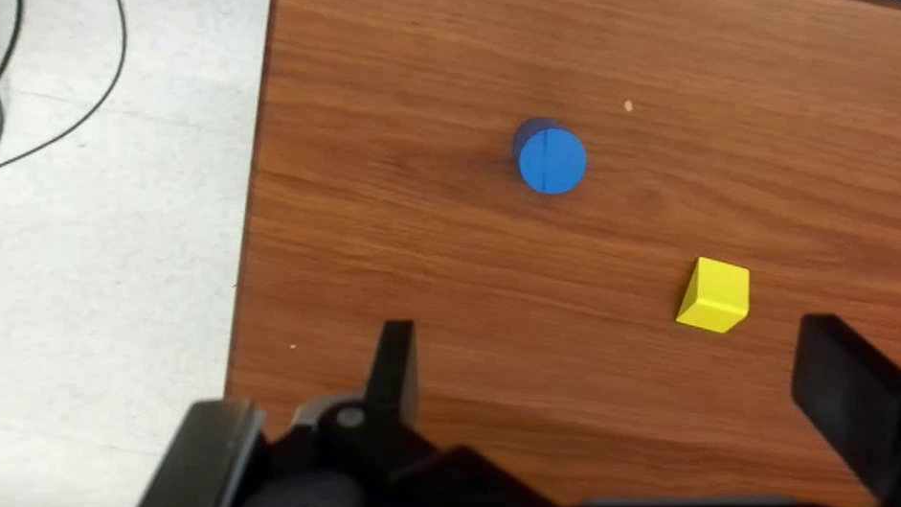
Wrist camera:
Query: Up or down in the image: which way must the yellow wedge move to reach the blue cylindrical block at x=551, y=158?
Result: up
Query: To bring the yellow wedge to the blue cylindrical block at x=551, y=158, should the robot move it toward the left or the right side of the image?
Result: left
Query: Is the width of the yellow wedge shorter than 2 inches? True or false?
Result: True.
